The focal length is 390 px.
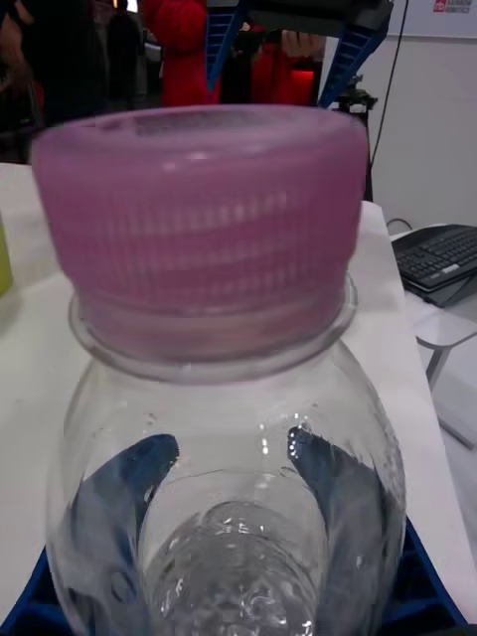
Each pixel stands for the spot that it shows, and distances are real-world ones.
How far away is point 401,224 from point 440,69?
0.692m

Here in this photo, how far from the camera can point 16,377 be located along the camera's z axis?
1.035ft

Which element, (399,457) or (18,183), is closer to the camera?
(399,457)

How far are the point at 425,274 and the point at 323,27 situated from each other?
585 mm

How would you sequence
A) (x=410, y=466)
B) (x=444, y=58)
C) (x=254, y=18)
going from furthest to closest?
(x=444, y=58)
(x=254, y=18)
(x=410, y=466)

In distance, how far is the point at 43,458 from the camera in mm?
255

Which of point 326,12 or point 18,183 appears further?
point 18,183

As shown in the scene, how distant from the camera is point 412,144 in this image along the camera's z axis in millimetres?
1858

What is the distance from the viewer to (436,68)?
1.698 meters

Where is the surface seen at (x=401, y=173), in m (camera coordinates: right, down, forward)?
(0.819, -0.729, 1.928)

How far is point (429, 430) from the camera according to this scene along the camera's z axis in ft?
0.939

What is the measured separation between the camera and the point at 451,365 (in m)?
1.582

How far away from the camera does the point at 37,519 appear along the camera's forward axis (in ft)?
0.728

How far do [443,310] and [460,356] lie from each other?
3.459ft

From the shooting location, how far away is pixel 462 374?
1537mm

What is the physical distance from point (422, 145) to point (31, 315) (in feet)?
6.579

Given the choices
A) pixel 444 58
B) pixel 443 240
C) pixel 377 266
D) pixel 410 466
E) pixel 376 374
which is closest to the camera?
pixel 410 466

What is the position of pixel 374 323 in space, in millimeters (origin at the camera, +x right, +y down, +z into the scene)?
(142, 3, 404)

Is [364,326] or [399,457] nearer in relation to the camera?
[399,457]

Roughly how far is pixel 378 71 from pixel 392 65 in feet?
0.200

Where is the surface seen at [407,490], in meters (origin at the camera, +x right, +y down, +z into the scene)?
(0.108, 0.108, 0.246)

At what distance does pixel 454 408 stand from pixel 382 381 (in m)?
1.272

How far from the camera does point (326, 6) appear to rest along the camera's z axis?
34.0 cm
